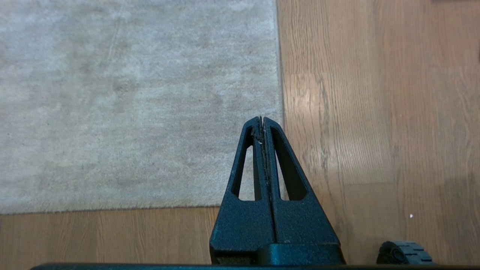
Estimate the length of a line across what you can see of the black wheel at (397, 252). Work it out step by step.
Real size ≈ 10.6 cm
Endpoints: (379, 252), (427, 253)
Size in the image = sqrt((427 - 379)^2 + (253 - 252)^2) = 48 px
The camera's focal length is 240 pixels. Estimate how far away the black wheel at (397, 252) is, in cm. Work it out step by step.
Depth = focal length * real size / size in the image = 240 * 10.6 / 48 = 53.0 cm
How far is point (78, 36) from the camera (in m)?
0.70
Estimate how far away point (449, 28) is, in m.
0.66
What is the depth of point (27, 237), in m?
0.64
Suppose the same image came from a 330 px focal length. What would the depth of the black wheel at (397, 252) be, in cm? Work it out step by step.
Depth = focal length * real size / size in the image = 330 * 10.6 / 48 = 72.9 cm
